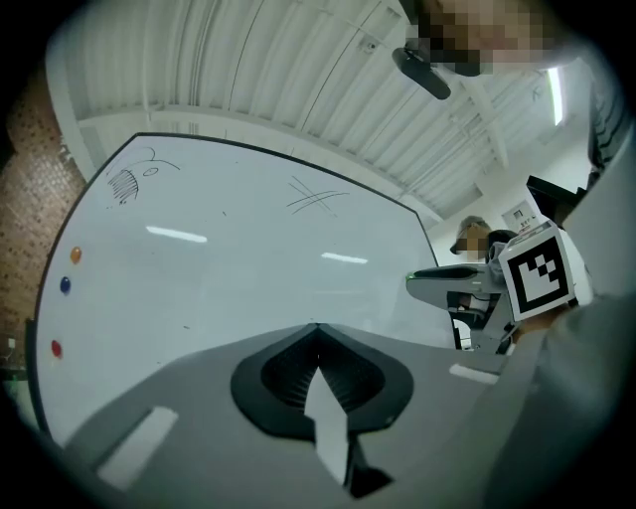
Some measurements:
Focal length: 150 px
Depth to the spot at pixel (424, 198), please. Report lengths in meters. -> 2.220 meters, roughly.
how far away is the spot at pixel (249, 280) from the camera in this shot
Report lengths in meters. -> It's 0.246 meters away.
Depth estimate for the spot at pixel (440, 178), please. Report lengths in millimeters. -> It's about 1817 millimeters away.
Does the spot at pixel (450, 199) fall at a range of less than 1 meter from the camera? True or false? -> False
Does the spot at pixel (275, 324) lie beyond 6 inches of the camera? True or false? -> True
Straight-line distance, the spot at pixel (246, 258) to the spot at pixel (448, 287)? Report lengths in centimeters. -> Approximately 30.9 centimeters.
